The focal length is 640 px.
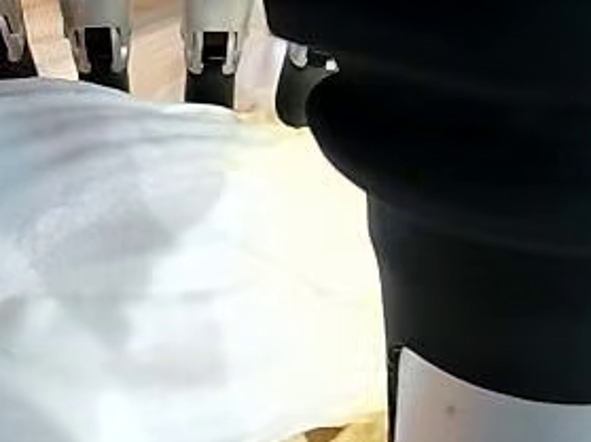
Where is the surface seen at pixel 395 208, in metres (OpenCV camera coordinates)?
(0.010, -0.001, 0.069)

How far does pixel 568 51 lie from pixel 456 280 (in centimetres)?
2.5

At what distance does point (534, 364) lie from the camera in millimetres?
70

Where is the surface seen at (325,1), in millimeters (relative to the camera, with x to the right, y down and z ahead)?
(2, -21, 66)

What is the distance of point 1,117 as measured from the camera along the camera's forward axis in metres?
0.120

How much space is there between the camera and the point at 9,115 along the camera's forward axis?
0.120m

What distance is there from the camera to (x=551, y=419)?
0.075 metres

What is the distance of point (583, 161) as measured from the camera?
2.19 inches

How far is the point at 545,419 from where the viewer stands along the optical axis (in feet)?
0.246

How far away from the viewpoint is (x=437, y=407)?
0.084 m

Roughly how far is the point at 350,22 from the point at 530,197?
23 mm

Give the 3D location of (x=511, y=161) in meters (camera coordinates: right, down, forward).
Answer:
(0.017, -0.005, 0.058)

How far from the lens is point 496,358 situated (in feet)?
0.236

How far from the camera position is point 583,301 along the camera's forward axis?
0.207ft
